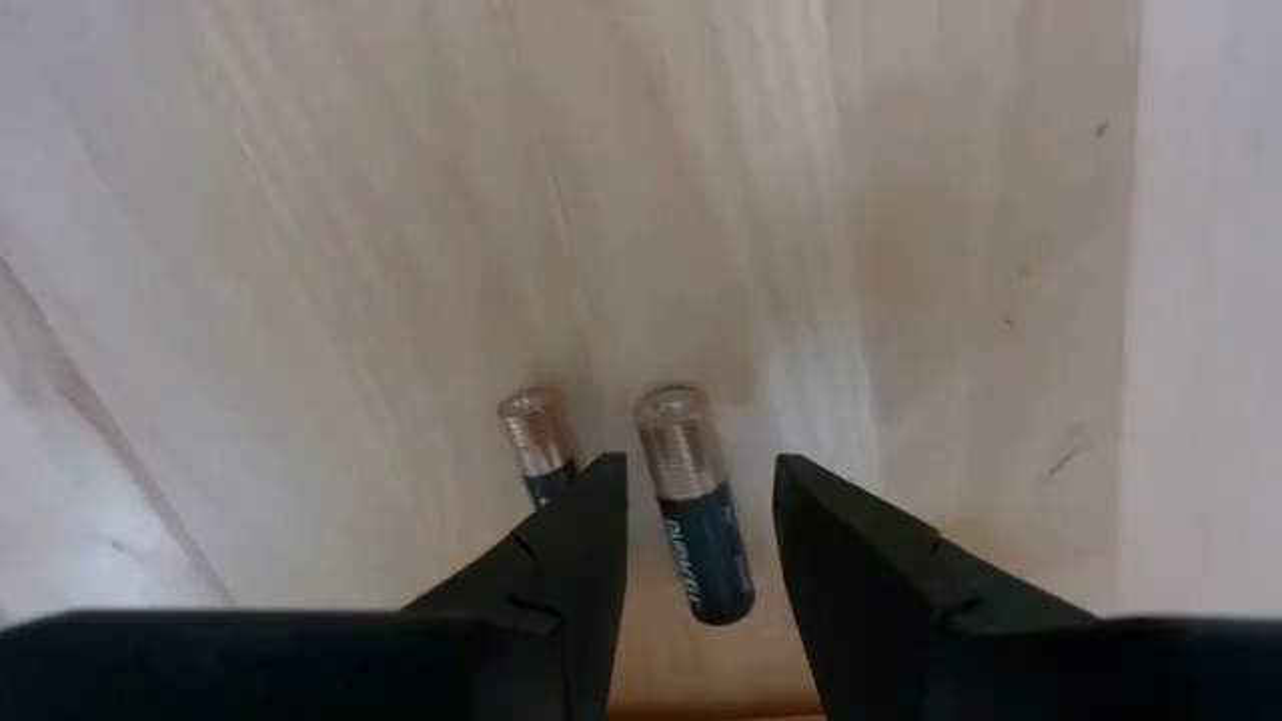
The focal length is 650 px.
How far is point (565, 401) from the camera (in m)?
0.121
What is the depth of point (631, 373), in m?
0.119
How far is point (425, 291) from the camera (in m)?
0.112
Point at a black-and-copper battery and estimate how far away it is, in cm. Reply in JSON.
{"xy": [674, 419], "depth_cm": 11.5}
